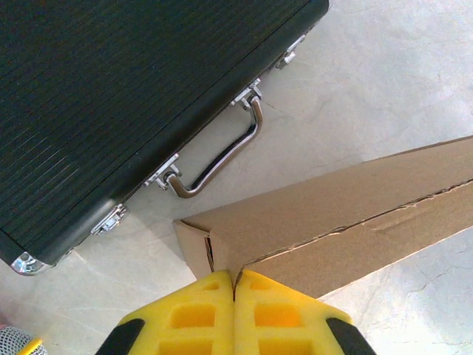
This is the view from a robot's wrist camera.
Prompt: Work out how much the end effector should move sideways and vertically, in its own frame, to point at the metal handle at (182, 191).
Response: left by 4.0 centimetres, then down by 3.9 centimetres

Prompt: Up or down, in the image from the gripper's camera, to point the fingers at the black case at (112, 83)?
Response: up

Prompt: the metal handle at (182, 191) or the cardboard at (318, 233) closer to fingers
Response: the cardboard

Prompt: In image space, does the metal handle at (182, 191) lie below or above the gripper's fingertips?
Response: above

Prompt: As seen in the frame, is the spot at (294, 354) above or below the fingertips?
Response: below

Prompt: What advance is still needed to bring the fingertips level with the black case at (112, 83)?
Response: 11.7 centimetres

